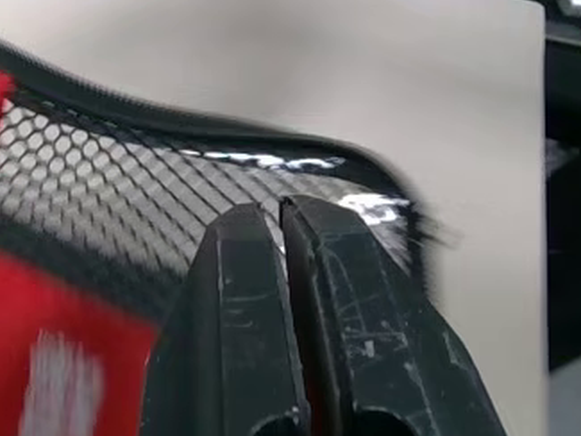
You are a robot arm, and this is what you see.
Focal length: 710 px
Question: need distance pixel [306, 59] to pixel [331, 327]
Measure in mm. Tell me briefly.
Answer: Estimated: 299 mm.

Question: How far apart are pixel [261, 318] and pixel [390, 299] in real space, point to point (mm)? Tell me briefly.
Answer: Just about 14 mm.

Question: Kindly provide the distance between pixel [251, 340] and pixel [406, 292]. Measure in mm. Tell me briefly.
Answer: Somewhere around 18 mm.

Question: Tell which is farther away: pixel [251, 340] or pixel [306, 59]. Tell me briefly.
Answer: The farther one is pixel [306, 59].

